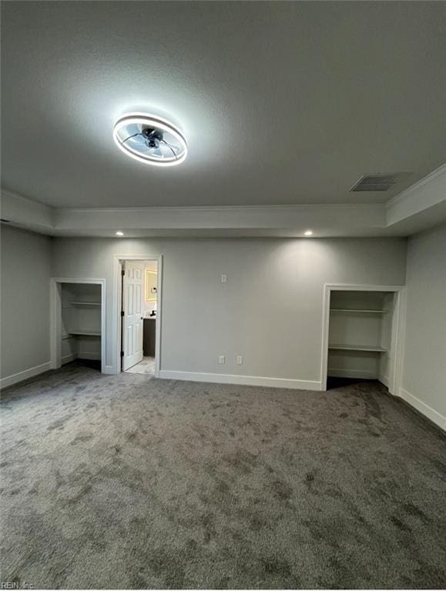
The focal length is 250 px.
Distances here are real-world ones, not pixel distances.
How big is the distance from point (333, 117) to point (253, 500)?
2.80 m

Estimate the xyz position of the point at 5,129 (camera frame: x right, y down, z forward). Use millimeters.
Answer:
(-1618, -1236, 1863)

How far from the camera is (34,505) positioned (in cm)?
181

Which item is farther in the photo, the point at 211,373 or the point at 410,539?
the point at 211,373

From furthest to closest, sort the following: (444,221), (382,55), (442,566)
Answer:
(444,221)
(442,566)
(382,55)

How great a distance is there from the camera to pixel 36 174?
8.66 feet

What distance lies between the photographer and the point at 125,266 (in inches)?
182

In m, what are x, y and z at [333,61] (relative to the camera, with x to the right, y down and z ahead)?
(0.55, -1.17, 1.24)

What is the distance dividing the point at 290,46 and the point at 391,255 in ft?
11.9

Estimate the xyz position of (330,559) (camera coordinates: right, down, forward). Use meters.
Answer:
(0.64, 1.59, 1.50)

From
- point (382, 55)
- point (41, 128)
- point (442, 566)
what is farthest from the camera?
point (41, 128)

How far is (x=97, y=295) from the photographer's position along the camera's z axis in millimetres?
5184

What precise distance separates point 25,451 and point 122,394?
1.40 metres

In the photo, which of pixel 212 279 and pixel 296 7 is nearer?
pixel 296 7

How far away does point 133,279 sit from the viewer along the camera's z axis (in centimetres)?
495

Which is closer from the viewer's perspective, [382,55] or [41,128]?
[382,55]

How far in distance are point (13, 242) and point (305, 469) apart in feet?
16.2

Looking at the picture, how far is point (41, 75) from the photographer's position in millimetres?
1378

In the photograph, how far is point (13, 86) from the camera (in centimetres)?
145

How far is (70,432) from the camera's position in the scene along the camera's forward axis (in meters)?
2.72

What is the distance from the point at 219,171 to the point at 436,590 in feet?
10.7

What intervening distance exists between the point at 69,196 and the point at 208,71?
276cm

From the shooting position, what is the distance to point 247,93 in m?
1.46
